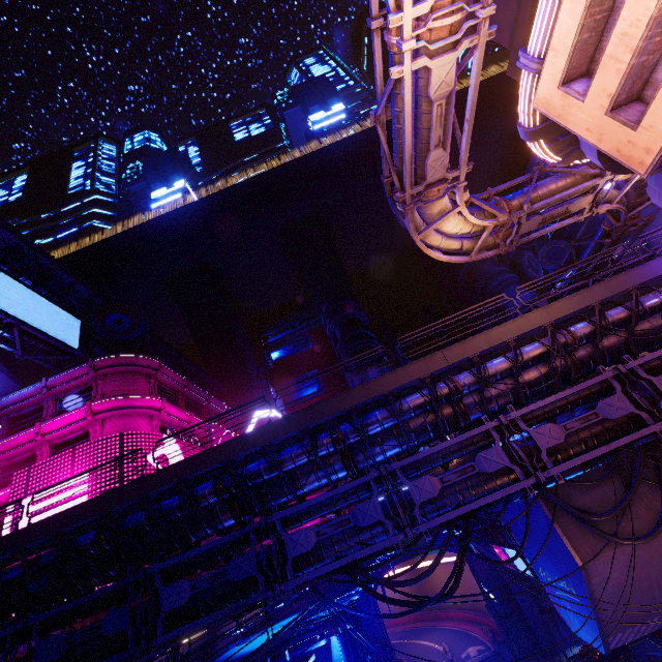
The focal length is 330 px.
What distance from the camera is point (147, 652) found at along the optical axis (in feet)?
37.5

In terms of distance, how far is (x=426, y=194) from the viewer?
13.1 metres

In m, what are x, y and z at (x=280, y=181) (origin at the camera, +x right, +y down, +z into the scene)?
(-9.70, -28.90, 64.00)

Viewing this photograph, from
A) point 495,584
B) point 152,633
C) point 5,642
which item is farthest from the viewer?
point 495,584

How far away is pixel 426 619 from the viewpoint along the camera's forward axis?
58.8 metres

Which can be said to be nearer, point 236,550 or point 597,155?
point 597,155

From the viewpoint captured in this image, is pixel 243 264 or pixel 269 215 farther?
pixel 243 264

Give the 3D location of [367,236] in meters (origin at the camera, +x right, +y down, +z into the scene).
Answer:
(8.24, -21.25, 74.31)

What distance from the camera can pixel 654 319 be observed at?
13.7 meters

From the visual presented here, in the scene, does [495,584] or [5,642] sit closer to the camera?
[5,642]

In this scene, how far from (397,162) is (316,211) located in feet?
184

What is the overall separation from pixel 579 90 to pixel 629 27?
1.39 m

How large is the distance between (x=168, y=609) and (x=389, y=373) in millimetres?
11729

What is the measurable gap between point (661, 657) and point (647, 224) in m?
30.7

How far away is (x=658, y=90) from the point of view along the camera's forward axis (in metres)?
5.70

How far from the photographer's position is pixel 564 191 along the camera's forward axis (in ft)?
50.0

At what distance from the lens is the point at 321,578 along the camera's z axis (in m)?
12.2

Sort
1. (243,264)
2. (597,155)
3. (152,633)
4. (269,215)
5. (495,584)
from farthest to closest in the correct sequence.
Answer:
(243,264), (269,215), (495,584), (152,633), (597,155)

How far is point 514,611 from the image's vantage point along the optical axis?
35.6 m

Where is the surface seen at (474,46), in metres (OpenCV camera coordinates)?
(4.07, -8.09, 9.40)

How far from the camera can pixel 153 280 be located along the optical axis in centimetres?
6444

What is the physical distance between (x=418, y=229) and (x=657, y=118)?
8.67 m

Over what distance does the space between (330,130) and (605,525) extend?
256ft
